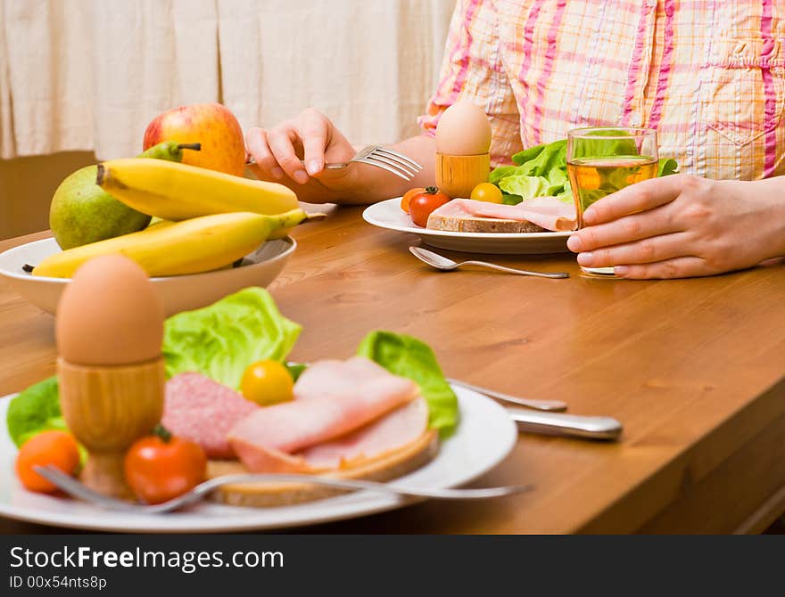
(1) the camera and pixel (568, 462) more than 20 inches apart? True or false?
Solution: true
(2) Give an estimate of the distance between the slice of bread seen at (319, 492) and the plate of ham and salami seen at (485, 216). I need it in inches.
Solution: 22.9
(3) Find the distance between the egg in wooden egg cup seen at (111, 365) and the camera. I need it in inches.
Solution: 28.6
